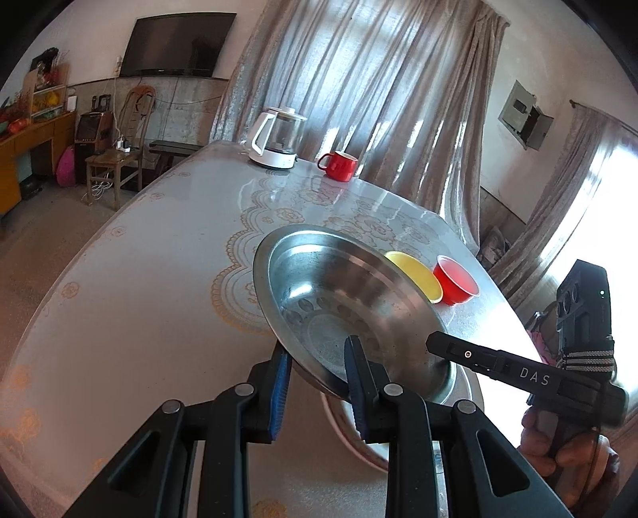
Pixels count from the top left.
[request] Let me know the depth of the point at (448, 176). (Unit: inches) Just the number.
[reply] 61.7
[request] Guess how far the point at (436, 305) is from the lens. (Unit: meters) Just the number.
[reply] 0.405
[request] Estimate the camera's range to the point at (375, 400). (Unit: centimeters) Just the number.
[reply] 7.6
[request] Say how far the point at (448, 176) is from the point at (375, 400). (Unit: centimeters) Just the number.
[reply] 197.1
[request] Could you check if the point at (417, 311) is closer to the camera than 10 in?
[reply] yes
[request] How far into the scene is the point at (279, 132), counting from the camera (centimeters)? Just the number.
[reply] 56.3
